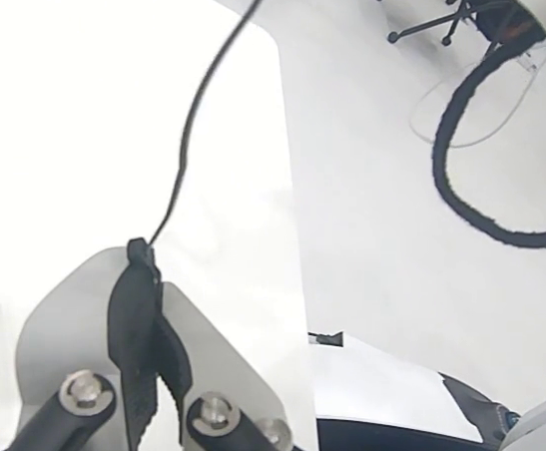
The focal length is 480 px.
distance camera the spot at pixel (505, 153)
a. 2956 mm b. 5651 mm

a

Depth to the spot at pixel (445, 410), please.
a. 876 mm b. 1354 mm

a

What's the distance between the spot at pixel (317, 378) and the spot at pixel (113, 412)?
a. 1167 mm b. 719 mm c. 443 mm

b

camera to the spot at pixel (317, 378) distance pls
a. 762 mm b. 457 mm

a

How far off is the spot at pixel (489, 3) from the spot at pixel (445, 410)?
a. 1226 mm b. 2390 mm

b

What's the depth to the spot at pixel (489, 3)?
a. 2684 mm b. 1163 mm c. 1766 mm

a

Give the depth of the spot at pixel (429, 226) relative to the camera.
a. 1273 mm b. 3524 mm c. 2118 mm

c

